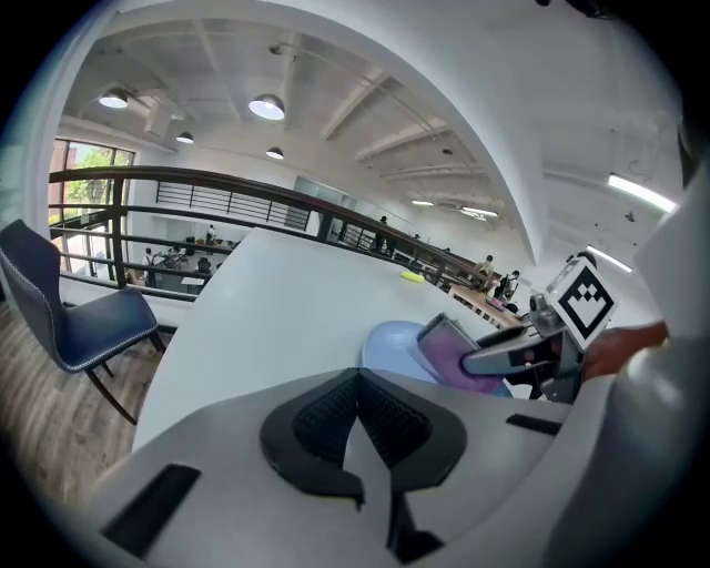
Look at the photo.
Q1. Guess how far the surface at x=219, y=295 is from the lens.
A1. 22.1 cm

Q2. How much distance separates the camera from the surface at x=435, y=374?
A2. 21.6 cm

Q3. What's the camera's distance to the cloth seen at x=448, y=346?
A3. 19.9 cm

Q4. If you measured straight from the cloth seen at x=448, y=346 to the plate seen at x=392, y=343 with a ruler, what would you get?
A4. 8.5 cm

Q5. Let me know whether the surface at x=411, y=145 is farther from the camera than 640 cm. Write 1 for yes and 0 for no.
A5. 0

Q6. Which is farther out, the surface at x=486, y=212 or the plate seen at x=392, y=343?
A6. The surface at x=486, y=212

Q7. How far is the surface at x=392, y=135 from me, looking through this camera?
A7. 358.0 cm

